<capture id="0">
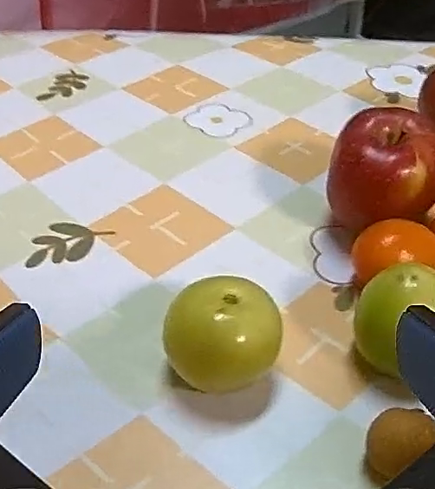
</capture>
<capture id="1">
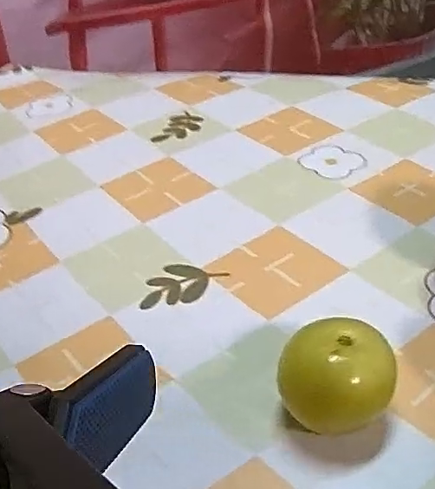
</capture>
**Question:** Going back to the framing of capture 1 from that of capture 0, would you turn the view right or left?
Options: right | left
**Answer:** left

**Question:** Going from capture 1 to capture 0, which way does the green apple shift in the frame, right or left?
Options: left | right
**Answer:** left

